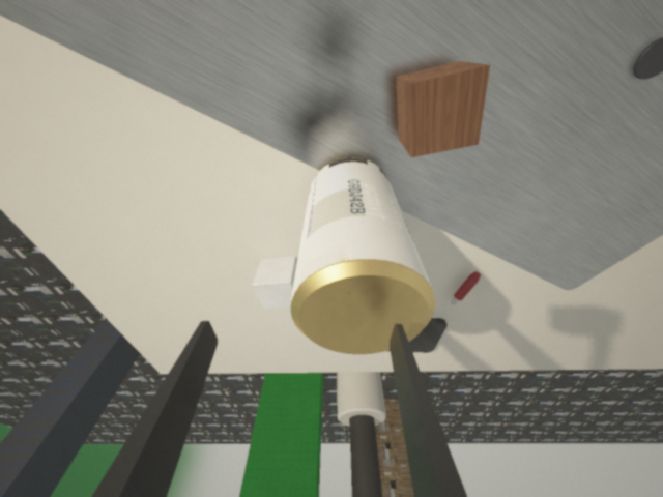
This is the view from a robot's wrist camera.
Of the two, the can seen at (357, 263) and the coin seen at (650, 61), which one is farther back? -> The coin.
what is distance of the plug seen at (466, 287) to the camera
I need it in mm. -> 264 millimeters.
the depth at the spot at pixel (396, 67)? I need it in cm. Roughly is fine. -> 16 centimeters.
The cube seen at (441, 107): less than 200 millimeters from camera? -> Yes.
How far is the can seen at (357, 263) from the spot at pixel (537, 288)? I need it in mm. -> 282 millimeters.
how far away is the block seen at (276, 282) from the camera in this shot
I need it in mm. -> 226 millimeters.
